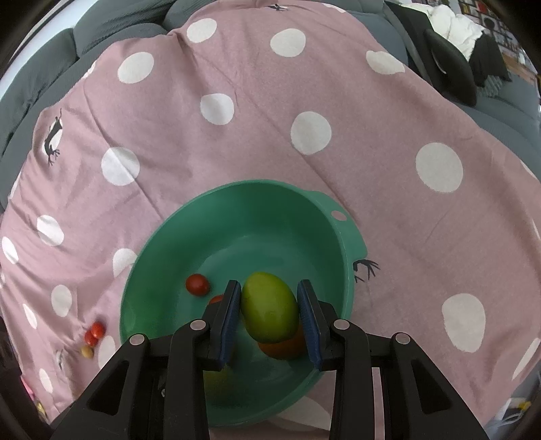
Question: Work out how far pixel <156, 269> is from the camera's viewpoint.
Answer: About 0.200 meters

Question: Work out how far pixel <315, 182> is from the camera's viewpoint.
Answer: About 0.283 meters

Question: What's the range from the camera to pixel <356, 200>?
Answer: About 0.249 meters

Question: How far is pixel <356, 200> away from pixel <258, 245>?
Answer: About 0.136 meters

